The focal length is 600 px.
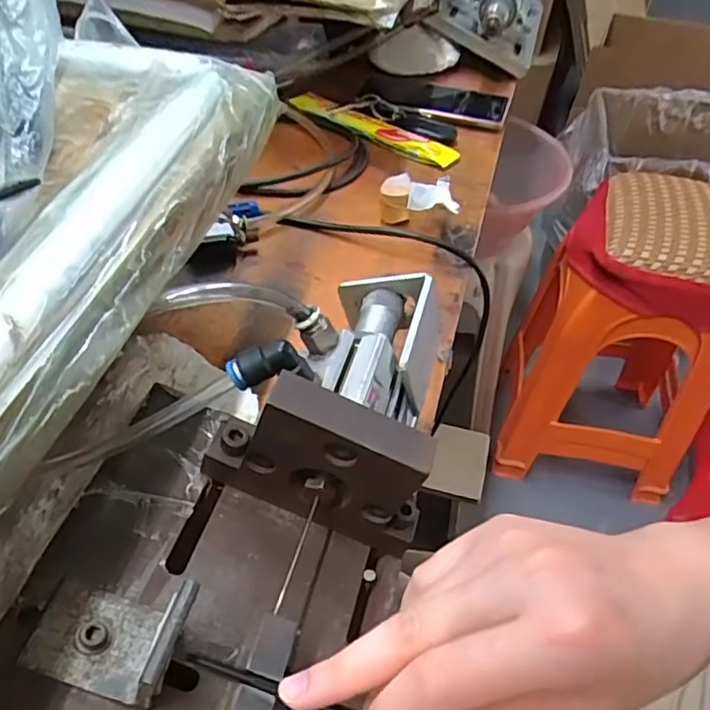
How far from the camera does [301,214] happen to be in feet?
1.789

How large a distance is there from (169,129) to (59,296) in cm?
12.9

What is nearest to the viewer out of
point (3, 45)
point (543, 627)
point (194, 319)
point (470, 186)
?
point (543, 627)

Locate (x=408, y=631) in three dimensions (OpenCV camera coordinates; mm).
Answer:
(17, 89, 182)

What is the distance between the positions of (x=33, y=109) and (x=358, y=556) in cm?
24.3

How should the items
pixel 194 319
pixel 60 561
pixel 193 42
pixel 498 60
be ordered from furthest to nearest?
pixel 498 60 > pixel 193 42 > pixel 194 319 > pixel 60 561

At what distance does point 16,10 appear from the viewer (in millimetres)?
273

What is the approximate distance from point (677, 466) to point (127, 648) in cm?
116.4

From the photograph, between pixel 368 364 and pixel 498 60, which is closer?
pixel 368 364

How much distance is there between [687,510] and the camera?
1.151 meters

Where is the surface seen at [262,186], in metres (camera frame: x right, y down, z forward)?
(-0.084, -0.147, 0.560)

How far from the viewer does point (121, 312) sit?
0.227 m

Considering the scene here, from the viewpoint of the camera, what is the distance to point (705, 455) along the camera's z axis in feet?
3.617

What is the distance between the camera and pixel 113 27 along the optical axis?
1.624 ft

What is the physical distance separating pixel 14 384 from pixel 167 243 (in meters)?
0.099

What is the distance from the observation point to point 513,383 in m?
1.445

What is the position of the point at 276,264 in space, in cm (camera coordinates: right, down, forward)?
(-6.2, -6.8, 47.9)

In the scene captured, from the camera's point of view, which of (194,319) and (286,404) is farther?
(194,319)

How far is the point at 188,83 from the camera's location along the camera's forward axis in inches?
13.10

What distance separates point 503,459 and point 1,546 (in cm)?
109.4

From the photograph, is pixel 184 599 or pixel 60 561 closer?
pixel 184 599

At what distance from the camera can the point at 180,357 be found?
0.338 m

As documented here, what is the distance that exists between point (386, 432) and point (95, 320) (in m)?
0.117
